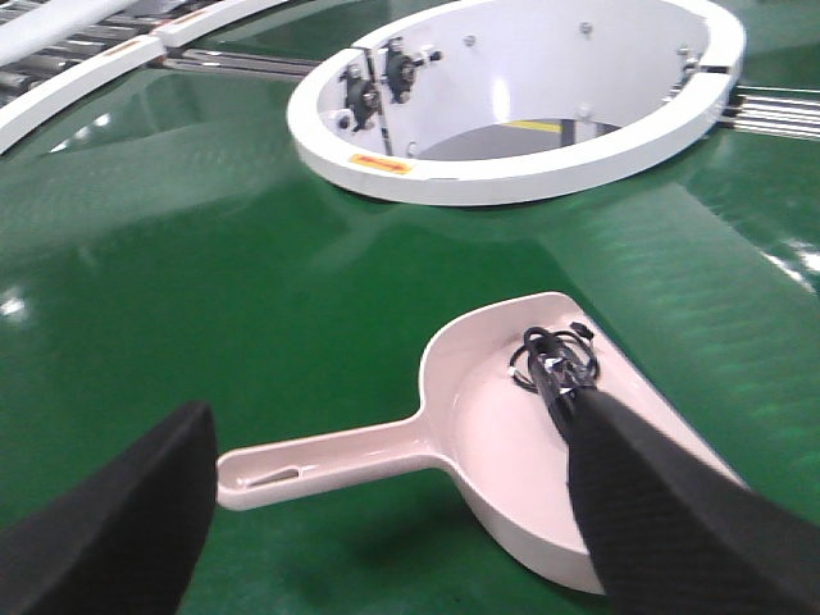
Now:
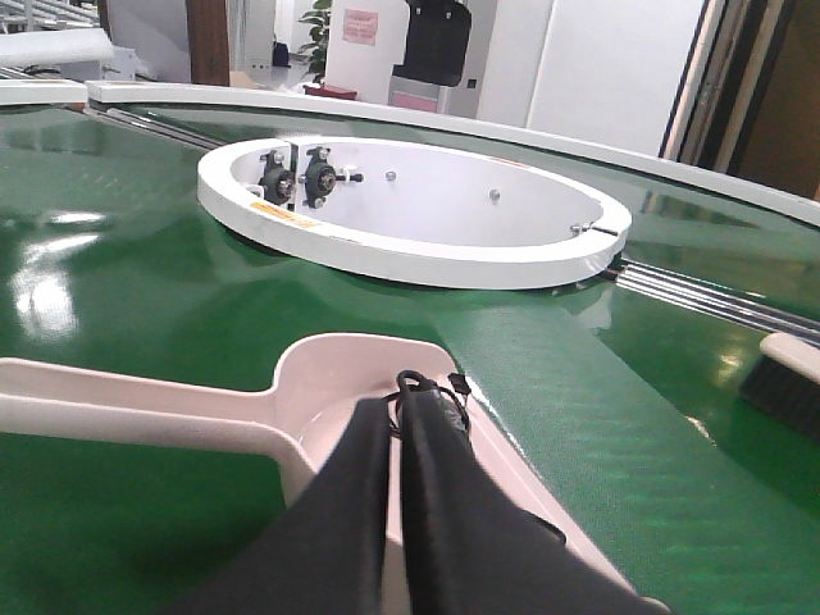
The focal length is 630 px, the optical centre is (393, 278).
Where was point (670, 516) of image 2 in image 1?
[801, 421]
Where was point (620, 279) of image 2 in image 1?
[738, 121]
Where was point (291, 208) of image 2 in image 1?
[381, 111]
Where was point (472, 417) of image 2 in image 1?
[599, 356]
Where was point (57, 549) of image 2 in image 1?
[302, 549]
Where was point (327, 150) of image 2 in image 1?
[399, 40]
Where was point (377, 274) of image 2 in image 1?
[482, 202]
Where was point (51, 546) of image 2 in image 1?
[298, 548]
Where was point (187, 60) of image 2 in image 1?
out of view
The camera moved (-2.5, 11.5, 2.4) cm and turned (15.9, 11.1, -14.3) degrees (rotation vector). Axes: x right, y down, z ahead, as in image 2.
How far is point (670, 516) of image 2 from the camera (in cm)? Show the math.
Match in image 1: (801, 421)
Lens distortion: small
With the camera's turn undone = (801, 421) rotated by (-15.9, -11.1, 14.3) degrees = (615, 685)
Parallax in y = 685 - 516 = 169 px
Pixels from centre = 685 - 278 = 407 px
Depth = (focal length * move down - pixels from centre * move ahead) / parallax = (630 * 11.5 - 407 * 2.4) / 169 = (7245 - 976.8) / 169 = 6268.2 / 169 = 37.1 cm
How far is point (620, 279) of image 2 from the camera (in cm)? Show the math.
Match in image 1: (738, 121)
Lens distortion: small
With the camera's turn undone = (738, 121) rotated by (-15.9, -11.1, 14.3) degrees = (595, 370)
Parallax in y = 370 - 279 = 91 px
Pixels from centre = 370 - 278 = 92 px
Depth = (focal length * move down - pixels from centre * move ahead) / parallax = (630 * 11.5 - 92 * 2.4) / 91 = (7245 - 220.8) / 91 = 7024.2 / 91 = 77.2 cm
